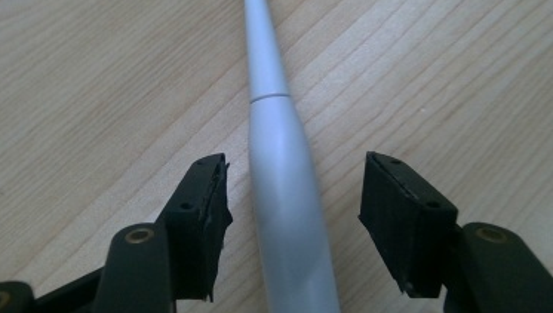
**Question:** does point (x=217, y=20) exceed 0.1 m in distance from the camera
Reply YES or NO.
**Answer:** YES

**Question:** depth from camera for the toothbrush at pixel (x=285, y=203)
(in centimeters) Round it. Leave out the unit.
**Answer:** 11

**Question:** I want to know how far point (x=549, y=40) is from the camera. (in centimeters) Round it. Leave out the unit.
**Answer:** 13

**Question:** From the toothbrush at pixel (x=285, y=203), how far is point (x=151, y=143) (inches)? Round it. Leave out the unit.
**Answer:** 3

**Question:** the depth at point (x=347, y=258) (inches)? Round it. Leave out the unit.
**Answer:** 5

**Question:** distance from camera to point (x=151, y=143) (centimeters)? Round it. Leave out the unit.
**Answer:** 14

